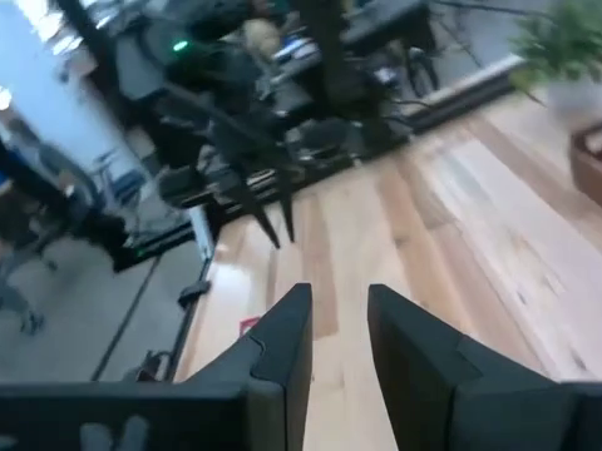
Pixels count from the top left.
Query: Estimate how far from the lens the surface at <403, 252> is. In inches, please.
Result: About 19.9 in from the camera.
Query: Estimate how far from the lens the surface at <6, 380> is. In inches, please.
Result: About 106.2 in from the camera.
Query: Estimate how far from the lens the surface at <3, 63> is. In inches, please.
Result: About 145.3 in from the camera.
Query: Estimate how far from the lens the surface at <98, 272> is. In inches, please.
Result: About 138.6 in from the camera.
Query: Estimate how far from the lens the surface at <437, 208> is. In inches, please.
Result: About 21.5 in from the camera.
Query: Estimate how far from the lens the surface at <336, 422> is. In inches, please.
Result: About 14.1 in from the camera.
